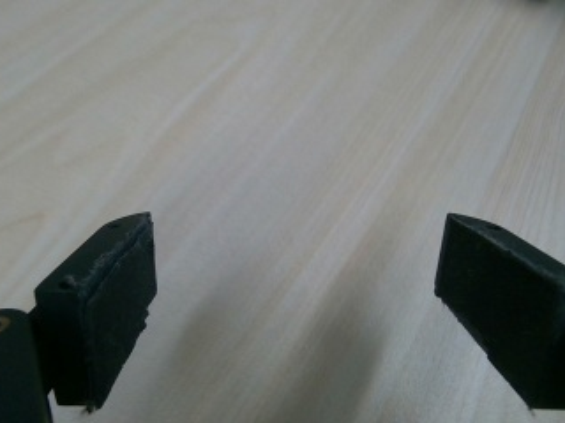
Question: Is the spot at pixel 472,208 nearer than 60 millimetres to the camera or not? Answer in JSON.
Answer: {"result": false}

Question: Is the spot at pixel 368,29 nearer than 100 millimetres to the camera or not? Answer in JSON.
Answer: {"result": false}

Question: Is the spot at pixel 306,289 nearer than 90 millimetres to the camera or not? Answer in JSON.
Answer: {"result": false}

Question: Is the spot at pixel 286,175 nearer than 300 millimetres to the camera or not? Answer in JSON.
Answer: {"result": true}

